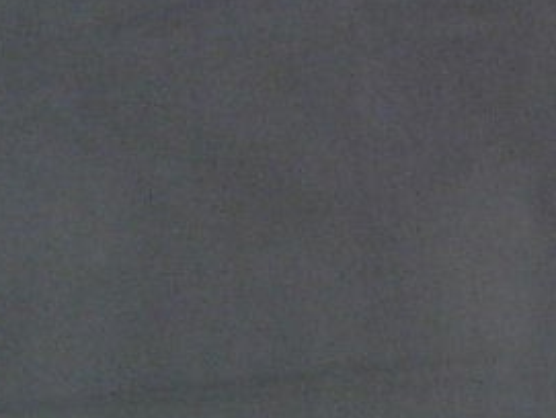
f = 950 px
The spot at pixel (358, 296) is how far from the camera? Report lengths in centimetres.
31.9
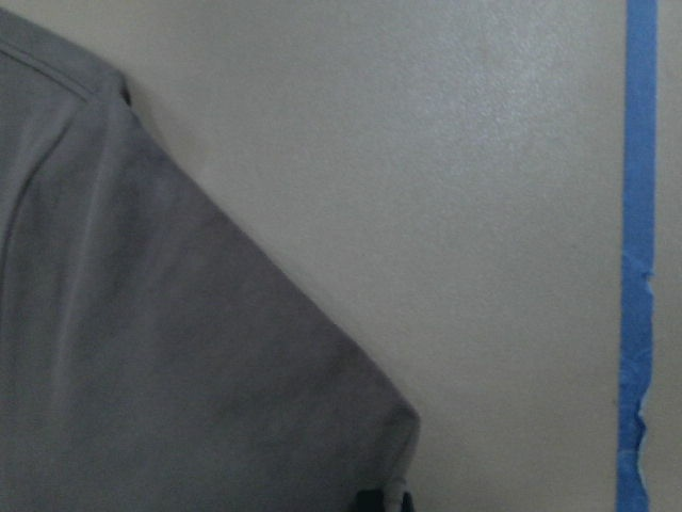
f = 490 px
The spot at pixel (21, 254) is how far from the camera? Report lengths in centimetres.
18.1
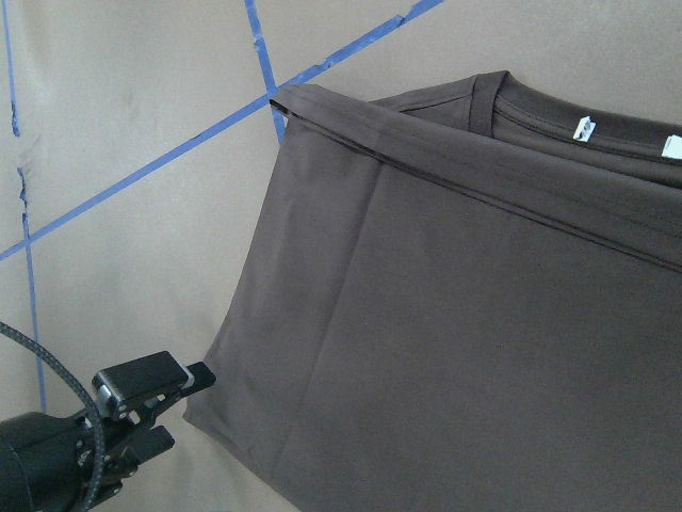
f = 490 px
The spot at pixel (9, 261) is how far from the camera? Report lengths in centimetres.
62.8
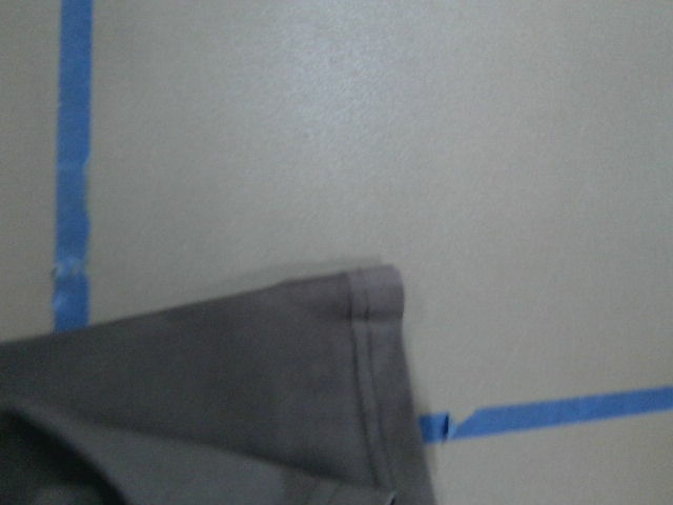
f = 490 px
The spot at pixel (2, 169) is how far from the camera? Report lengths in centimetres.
15.1
